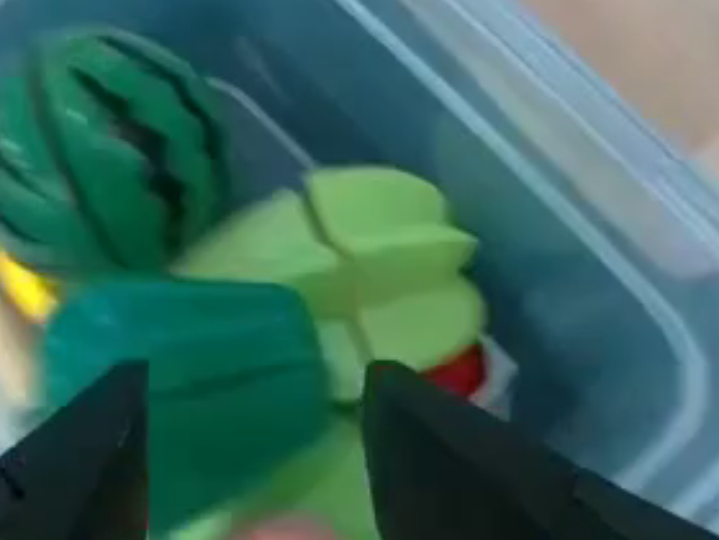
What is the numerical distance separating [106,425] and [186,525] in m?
0.07

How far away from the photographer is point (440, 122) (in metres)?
0.18

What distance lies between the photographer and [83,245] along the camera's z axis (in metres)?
0.17

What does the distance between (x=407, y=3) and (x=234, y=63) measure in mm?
79

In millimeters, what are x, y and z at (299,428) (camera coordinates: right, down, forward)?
(-11, 28, 149)

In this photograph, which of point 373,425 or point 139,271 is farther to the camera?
point 139,271

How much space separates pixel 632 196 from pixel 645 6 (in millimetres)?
136

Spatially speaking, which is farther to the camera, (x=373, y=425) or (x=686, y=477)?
(x=686, y=477)

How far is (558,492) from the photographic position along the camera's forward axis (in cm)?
7.5

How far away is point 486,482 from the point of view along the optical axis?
0.08 meters

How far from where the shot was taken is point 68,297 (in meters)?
0.14

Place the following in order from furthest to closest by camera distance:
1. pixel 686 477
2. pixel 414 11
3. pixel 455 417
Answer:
1. pixel 414 11
2. pixel 686 477
3. pixel 455 417

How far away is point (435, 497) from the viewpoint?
0.09 m

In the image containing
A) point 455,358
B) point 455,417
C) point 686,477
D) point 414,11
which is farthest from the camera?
point 455,358

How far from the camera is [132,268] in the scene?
176mm

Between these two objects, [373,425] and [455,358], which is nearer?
[373,425]

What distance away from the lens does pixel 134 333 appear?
0.14 meters

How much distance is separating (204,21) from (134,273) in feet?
0.25

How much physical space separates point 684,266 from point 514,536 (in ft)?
0.29

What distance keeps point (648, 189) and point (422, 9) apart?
0.169ft

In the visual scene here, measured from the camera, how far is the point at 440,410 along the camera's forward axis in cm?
9.3

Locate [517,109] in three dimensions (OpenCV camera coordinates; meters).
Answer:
(0.027, -0.029, 0.157)

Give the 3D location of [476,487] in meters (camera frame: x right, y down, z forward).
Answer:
(0.010, 0.019, 0.077)
